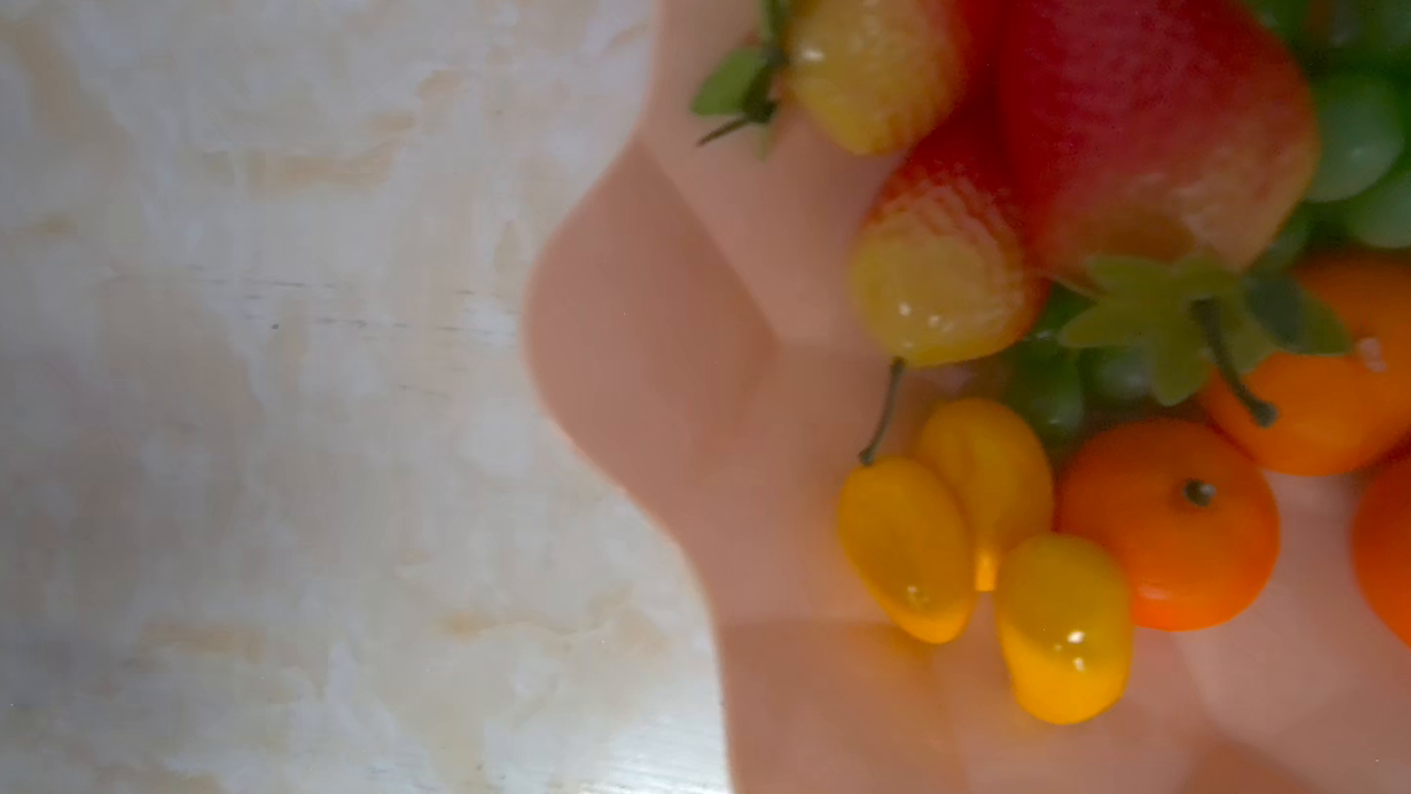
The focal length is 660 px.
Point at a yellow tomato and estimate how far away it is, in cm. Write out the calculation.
Position in the image: (982, 449)
Endpoints: (954, 401), (1020, 541)
Span in pixels = sqrt((1020 - 954)^2 + (541 - 401)^2) = 155 px
Real span: about 3.1 cm
Depth = focal length * real span / span in pixels = 660 * 3.1 / 155 = 13.2 cm
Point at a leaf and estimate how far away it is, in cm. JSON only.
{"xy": [728, 91], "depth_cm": 12.4}
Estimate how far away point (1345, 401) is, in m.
0.12
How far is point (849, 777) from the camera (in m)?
0.13
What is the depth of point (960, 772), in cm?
13.5
